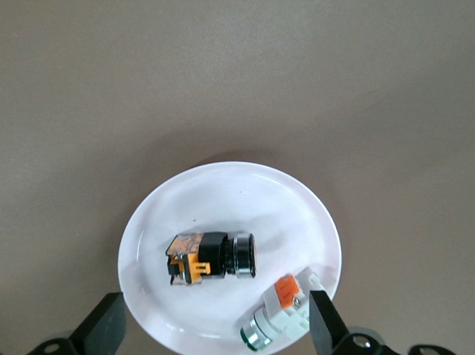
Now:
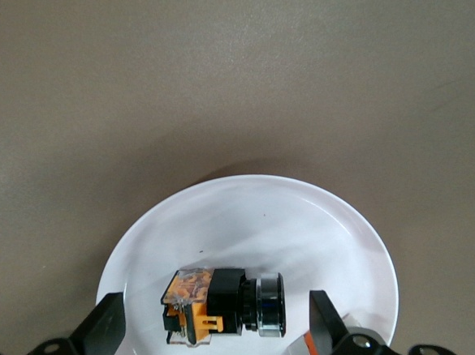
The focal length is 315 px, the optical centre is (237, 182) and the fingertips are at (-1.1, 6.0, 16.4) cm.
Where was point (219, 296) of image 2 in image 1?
[207, 249]
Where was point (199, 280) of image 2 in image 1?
[193, 240]
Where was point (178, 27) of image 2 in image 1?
[173, 56]
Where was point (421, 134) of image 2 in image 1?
[355, 129]
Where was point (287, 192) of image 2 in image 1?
[258, 175]
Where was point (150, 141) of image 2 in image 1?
[155, 139]
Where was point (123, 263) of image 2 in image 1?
[136, 231]
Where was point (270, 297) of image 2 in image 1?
[243, 249]
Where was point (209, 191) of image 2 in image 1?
[198, 175]
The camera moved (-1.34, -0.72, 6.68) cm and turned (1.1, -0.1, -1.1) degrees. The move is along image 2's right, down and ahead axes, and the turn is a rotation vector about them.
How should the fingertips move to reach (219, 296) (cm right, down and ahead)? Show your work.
In image 1: (207, 249)
Lens distortion: small
Without the rotation = (207, 249) rotated by (-1.1, 0.1, 1.1) degrees = (206, 255)
Parallax in y = 255 - 296 = -41 px
Pixels from centre = 255 - 182 = 73 px
Depth = (focal length * move down - pixels from centre * move ahead) / parallax = (315 * (-0.72) - 73 * 6.68) / (-41) = (-226.8 - 487.64) / (-41) = -714.44 / (-41) = 17.4 cm
Right of the camera = (x - centre x) * depth / focal length = (219 - 237) * 17.4 / 315 = -1.0 cm
Down from the camera = (y - centre y) * depth / focal length = (296 - 182) * 17.4 / 315 = 6.3 cm
From the fingertips = (right, down, depth) - fingertips = (-1.0, 6.3, 17.4) - (-1.1, 6.0, 16.4) = (0.1, 0.3, 1.0) cm
Would the fingertips close on that exact spot? maybe
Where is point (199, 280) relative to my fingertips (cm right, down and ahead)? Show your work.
In image 1: (193, 240)
Lens distortion: small
Without the rotation = (193, 240) rotated by (-1.1, 0.1, 1.1) degrees = (192, 245)
Parallax in y = 245 - 280 = -35 px
Pixels from centre = 245 - 182 = 63 px
Depth = (focal length * move down - pixels from centre * move ahead) / parallax = (315 * (-0.72) - 63 * 6.68) / (-35) = (-226.8 - 420.84) / (-35) = -647.64 / (-35) = 18.5 cm
Right of the camera = (x - centre x) * depth / focal length = (199 - 237) * 18.5 / 315 = -2.2 cm
Down from the camera = (y - centre y) * depth / focal length = (280 - 182) * 18.5 / 315 = 5.8 cm
From the fingertips = (right, down, depth) - fingertips = (-2.2, 5.8, 18.5) - (-1.1, 6.0, 16.4) = (-1.1, -0.2, 2.1) cm
Would the fingertips close on that exact spot? no
